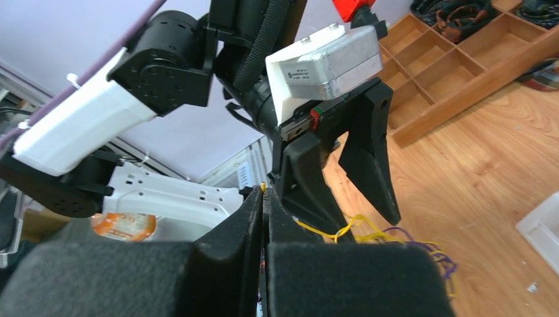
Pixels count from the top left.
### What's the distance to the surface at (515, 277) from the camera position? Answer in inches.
Approximately 13.7 inches

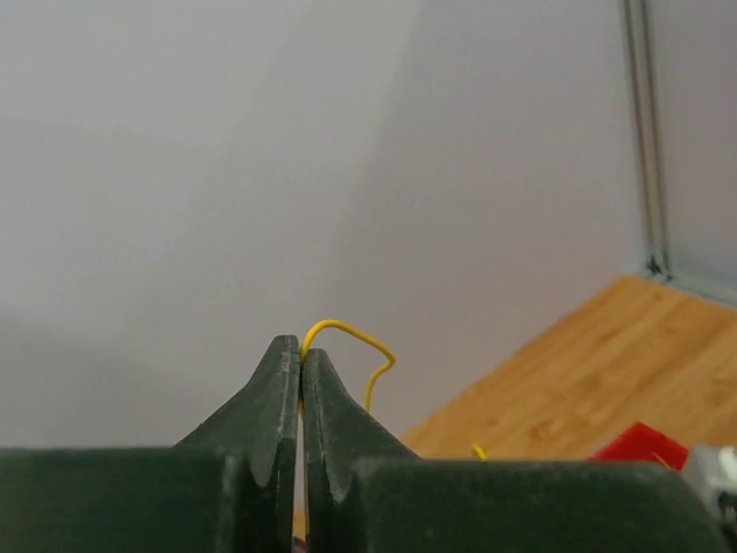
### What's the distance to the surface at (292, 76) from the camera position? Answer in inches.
Approximately 26.8 inches

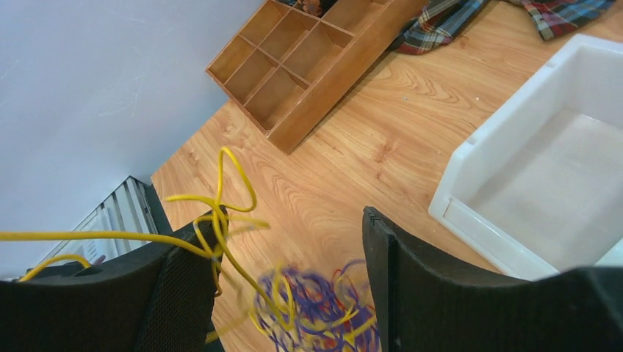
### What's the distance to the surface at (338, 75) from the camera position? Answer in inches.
Approximately 16.1 inches

